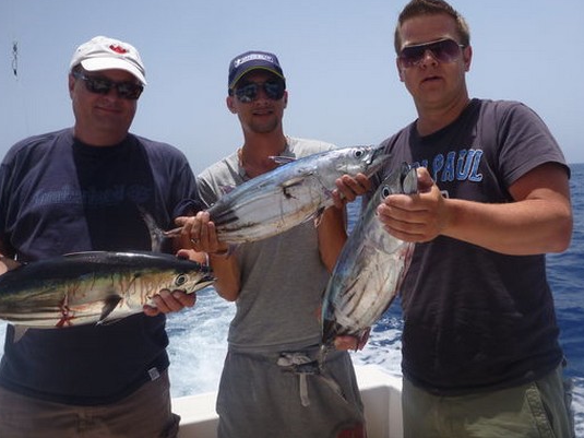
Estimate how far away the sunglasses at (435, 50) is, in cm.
132.4
